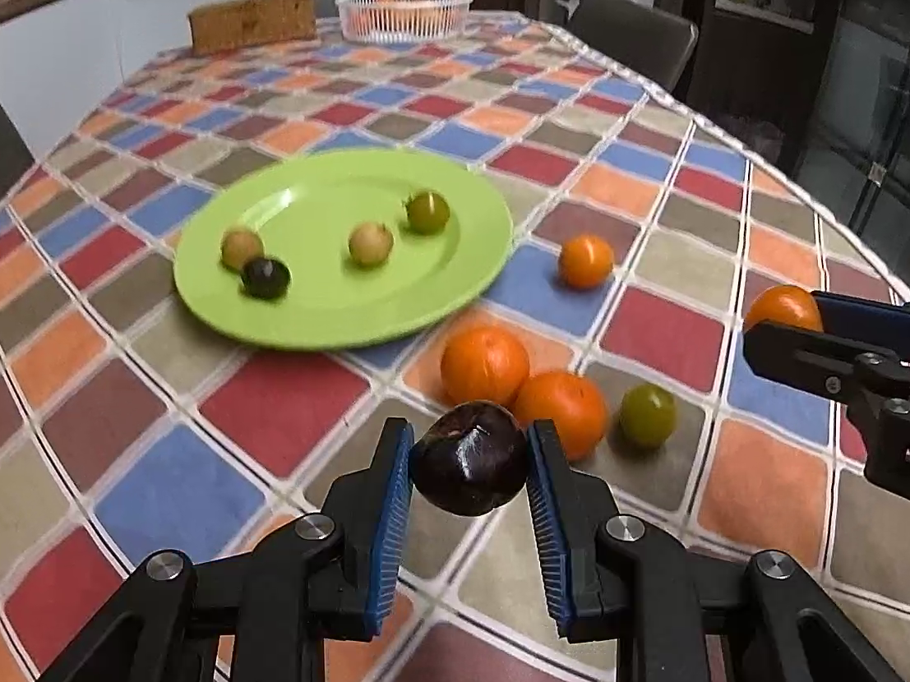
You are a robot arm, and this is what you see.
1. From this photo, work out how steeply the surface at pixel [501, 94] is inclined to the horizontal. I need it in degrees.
0°
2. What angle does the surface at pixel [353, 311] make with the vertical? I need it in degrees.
71°
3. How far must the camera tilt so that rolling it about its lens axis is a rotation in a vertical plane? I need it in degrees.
46°
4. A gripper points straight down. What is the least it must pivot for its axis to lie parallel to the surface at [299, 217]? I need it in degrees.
88°
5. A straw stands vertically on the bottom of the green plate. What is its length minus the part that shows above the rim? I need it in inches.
0.6 inches
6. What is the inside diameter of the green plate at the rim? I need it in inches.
7.7 inches
